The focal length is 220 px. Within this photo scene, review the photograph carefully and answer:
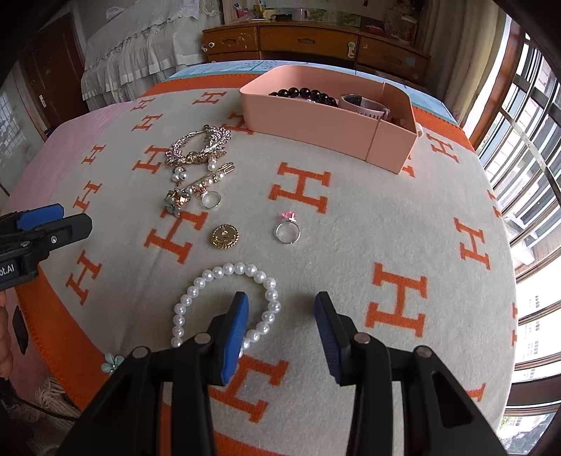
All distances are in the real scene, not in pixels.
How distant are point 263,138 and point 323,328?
0.611 feet

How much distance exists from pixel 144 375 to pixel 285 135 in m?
0.218

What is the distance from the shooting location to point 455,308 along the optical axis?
11.8 centimetres

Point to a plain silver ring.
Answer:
(211, 200)

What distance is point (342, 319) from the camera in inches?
3.68

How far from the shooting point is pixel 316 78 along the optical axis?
0.748 ft

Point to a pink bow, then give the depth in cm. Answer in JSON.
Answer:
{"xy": [288, 230], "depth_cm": 15.1}

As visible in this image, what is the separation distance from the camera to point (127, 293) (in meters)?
0.129

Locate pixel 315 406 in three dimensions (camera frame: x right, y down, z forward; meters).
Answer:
(0.020, 0.096, 0.097)

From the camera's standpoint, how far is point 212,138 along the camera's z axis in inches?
7.37

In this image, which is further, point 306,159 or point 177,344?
point 306,159

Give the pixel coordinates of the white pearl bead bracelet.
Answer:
[224,301]

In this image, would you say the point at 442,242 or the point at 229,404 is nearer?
the point at 229,404

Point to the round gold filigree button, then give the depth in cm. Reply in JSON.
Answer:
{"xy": [225, 236], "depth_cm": 14.6}

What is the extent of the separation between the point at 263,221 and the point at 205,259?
0.050m

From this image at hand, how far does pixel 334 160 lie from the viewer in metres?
0.185

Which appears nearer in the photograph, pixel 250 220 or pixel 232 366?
pixel 232 366

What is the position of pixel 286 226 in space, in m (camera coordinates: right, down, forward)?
(0.004, -0.011, 0.152)

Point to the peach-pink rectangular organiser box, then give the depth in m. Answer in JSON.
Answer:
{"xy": [315, 119], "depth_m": 0.169}

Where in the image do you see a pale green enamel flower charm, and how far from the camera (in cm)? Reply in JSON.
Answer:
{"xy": [176, 201], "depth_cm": 15.6}

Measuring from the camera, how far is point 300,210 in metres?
0.158

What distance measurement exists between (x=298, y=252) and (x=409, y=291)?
0.273ft

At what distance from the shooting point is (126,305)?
12.5cm
